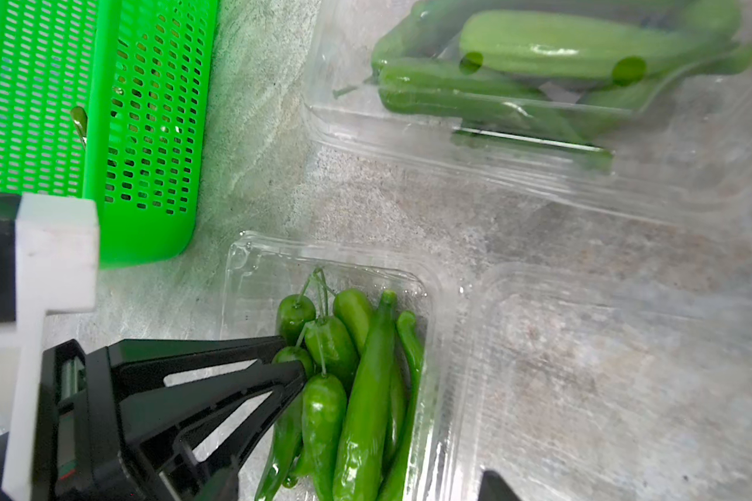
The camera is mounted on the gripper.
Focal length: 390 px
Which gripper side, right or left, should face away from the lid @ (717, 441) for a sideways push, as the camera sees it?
left
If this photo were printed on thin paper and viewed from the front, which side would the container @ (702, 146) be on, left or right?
right
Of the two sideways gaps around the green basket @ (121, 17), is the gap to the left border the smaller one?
yes
